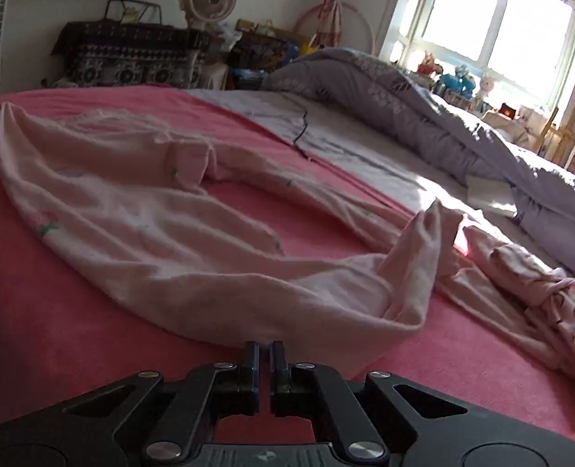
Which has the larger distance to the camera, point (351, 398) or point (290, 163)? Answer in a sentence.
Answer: It would be point (290, 163).
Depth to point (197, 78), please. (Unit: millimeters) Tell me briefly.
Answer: 1722 mm or so.
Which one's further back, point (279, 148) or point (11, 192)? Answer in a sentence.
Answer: I think point (279, 148).
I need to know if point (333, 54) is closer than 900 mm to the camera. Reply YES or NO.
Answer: NO.
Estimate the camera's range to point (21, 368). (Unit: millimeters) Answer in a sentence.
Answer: Its depth is about 135 mm.
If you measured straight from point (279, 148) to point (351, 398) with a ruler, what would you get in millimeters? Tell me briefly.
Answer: Roughly 521 mm in a straight line.
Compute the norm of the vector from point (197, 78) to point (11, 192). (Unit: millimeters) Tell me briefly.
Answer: About 1719 mm.
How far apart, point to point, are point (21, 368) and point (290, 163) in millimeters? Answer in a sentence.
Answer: The distance is about 447 mm.
